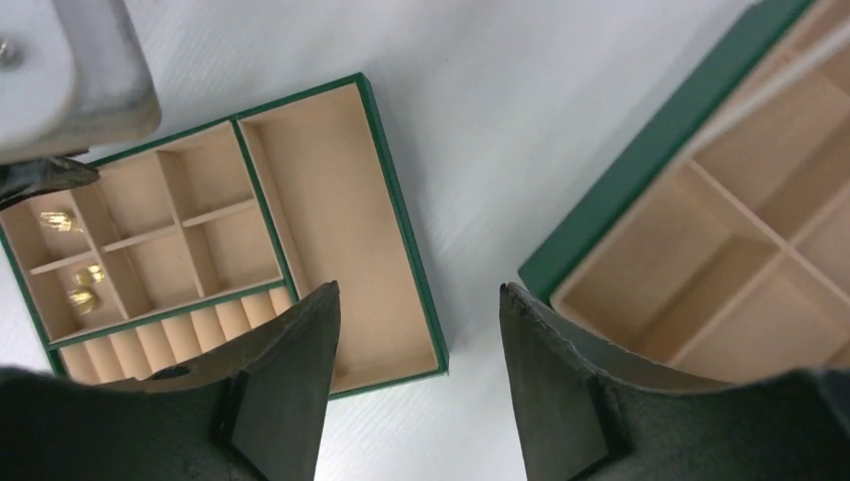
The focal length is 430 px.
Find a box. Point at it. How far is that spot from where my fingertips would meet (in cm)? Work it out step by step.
Where the fingertips would meet: pixel (418, 291), depth: about 15.0 cm
Box: pixel (246, 210), depth: about 24.3 cm
Ahead = object depth - fingertip depth = 24.3 - 15.0 = 9.3 cm
Right of the fingertips: about -9.8 cm
Down from the fingertips: about -3.4 cm
Distance = sqrt(ahead^2 + right^2 + down^2) = sqrt(9.3^2 + (-9.8)^2 + (-3.4)^2) = 13.9 cm
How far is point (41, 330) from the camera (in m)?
0.240
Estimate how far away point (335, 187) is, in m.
0.237
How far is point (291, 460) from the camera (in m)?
0.094
